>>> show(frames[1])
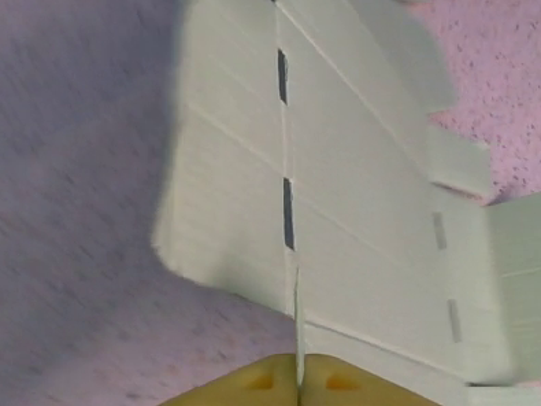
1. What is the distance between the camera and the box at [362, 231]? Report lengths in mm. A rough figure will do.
approx. 190 millimetres
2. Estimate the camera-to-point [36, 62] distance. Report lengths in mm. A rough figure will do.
approx. 308 millimetres
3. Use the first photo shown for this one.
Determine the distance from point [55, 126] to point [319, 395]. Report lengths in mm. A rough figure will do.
approx. 261 millimetres
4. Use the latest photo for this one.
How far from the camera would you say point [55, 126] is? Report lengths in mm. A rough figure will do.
approx. 294 millimetres
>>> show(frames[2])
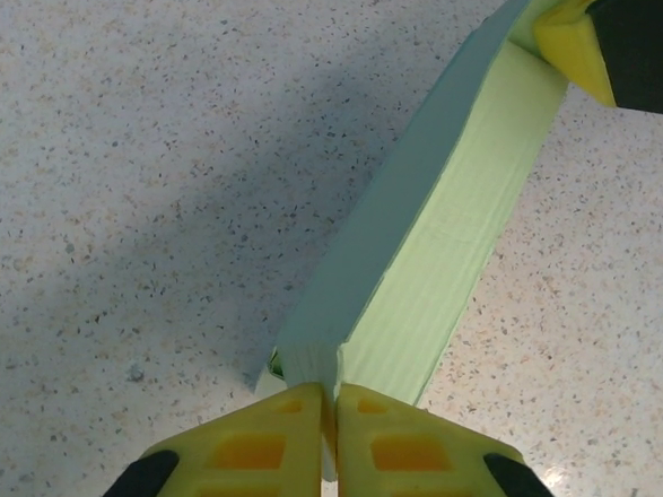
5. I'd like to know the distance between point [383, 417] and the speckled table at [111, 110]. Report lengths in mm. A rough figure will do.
approx. 241 millimetres
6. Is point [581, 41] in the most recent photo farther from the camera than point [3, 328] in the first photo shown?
no
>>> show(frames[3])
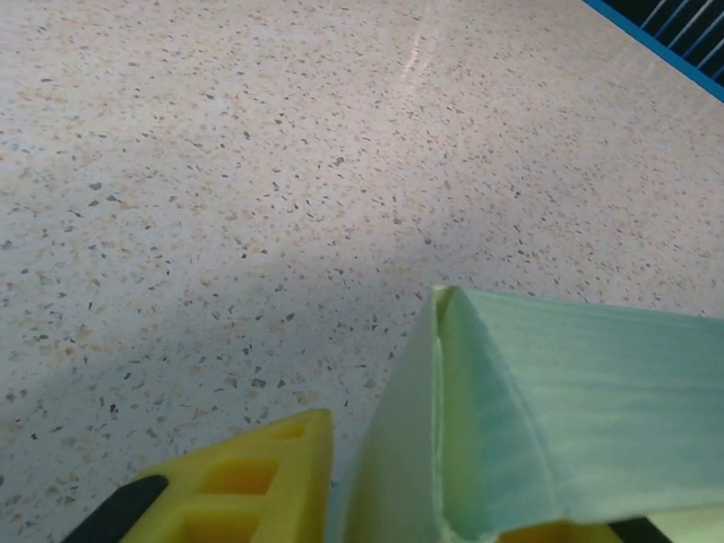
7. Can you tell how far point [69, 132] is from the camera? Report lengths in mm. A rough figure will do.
approx. 189 millimetres
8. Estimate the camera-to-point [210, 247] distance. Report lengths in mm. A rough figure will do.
approx. 176 millimetres
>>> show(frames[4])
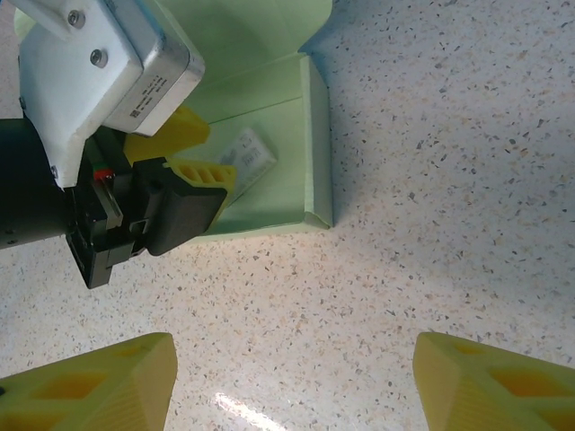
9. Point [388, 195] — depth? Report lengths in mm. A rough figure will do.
approx. 213 millimetres
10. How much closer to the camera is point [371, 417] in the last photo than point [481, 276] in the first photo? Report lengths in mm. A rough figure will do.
88 millimetres
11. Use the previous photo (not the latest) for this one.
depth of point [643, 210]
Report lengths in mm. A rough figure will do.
approx. 273 millimetres
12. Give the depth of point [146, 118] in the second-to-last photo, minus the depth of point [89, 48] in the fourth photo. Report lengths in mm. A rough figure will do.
86 millimetres
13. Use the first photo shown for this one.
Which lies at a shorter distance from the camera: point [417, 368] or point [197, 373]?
point [417, 368]
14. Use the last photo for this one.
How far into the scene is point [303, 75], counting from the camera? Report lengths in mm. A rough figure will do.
approx. 210 millimetres
